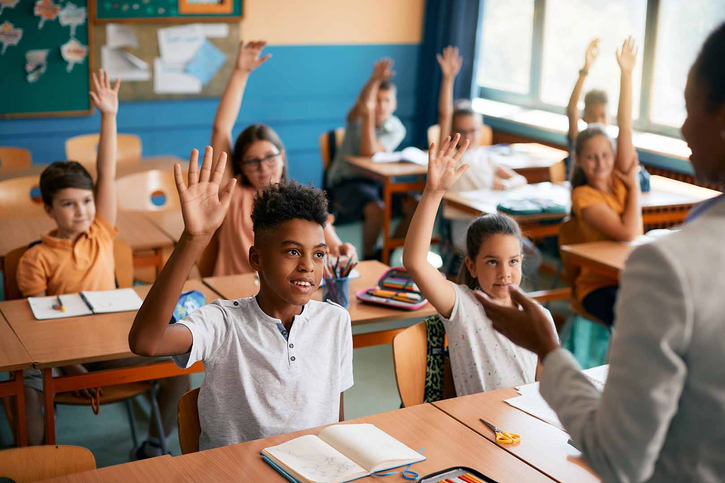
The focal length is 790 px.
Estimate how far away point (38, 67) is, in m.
5.47
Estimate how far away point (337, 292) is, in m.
2.51
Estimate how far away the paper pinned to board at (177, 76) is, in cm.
602.7
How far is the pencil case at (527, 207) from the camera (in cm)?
413.3
